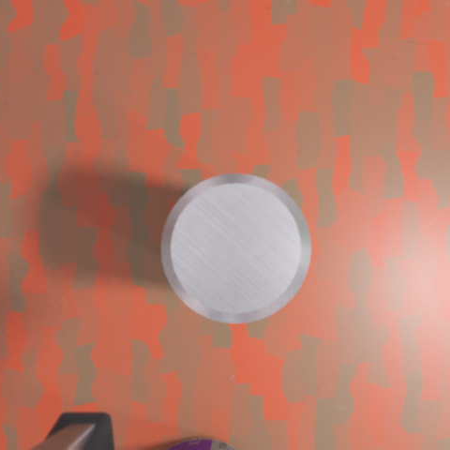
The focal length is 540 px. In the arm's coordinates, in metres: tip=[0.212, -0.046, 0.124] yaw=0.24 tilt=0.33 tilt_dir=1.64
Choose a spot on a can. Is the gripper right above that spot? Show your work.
Can: pixel (235, 248)
Going straight down, the gripper lands at: (264, 309)
Error right in the image ≈ -0.013 m
Error up in the image ≈ 0.035 m
Image right, in the arm's axes = (cos(yaw), sin(yaw)) = (cos(0.24), sin(0.24)) = (0.971, 0.238)
Image up, in the arm's axes = (-sin(yaw), cos(yaw)) = (-0.238, 0.971)
Move = error right × image right + error up × image up = -0.013 × (0.971, 0.238) + 0.035 × (-0.238, 0.971) = (-0.021, 0.031) m
Target = tip + move = (0.212, -0.046) + (-0.021, 0.031) = (0.191, -0.015) m
Length of the move = √((-0.021)² + 0.031²) = 0.037 m
Lined up (within 0.02 m)? 0.037 ≥ 0.02, so no
